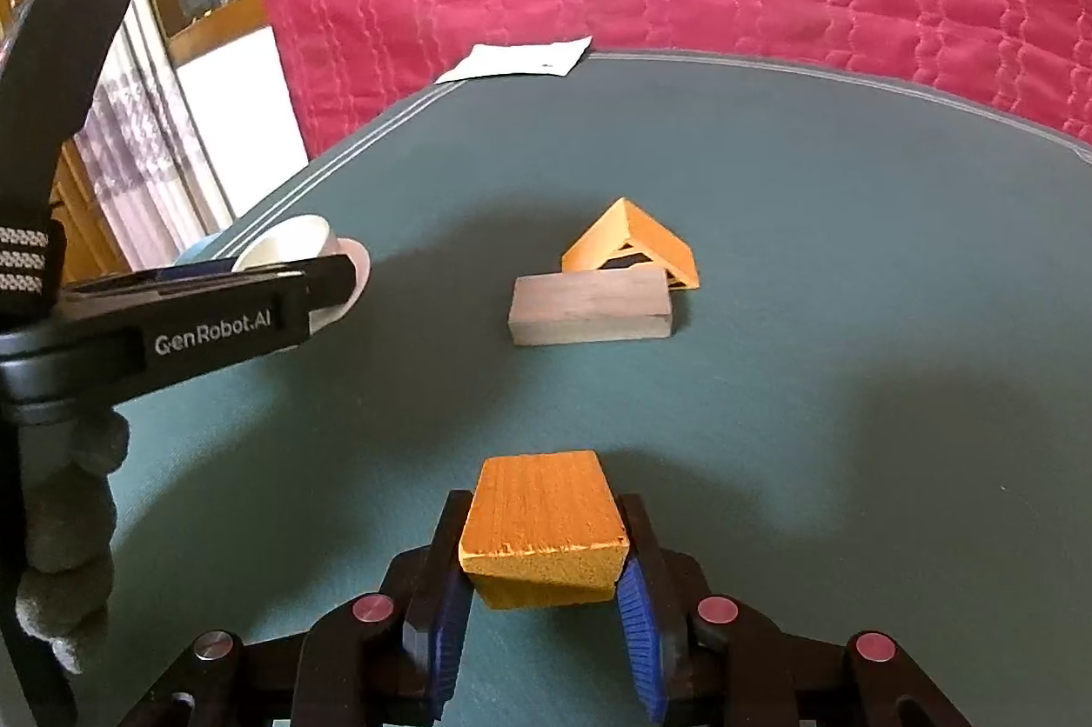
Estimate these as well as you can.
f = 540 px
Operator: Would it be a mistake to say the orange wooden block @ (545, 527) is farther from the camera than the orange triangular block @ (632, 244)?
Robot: Yes.
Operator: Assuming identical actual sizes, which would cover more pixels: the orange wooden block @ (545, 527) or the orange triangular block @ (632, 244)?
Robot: The orange wooden block.
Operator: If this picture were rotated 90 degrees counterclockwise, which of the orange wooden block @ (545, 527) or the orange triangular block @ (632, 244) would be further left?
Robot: The orange triangular block.
